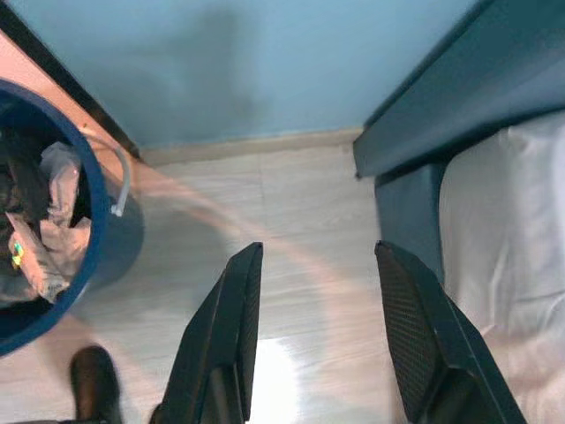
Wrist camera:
<question>Can you tell how far pixel (466, 201) is from the camera? Reply in plain English.</question>
<answer>Approximately 43.0 cm.</answer>
<question>How much further from the camera does pixel (372, 89) appear to be than the bed near (504, 230)? Reply in plain English.</question>
<answer>11.9 cm, approximately.</answer>
<question>Checking: how far is the dark shoe near (93, 379) from my camera right now? Reply in plain English.</question>
<answer>Somewhere near 60.1 cm.</answer>
